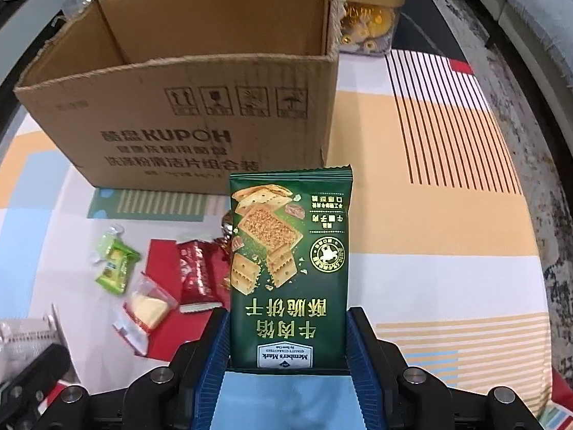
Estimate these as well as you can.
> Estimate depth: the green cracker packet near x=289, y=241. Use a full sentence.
In camera coordinates, the green cracker packet near x=289, y=241 has a depth of 12.3 centimeters.
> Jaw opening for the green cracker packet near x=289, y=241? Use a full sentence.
The green cracker packet near x=289, y=241 has a width of 4.5 centimeters.
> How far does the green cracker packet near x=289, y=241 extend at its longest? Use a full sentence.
Physically, the green cracker packet near x=289, y=241 is about 8.1 centimeters in length.
